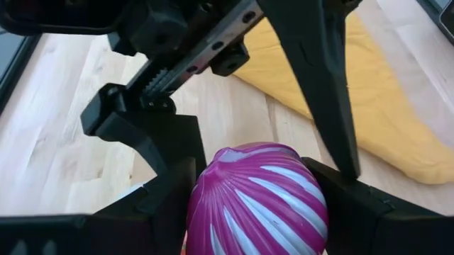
> What depth would a depth sensor at the camera report for the magenta striped ball at (257,214)? In cm, please. Just the number.
7.2
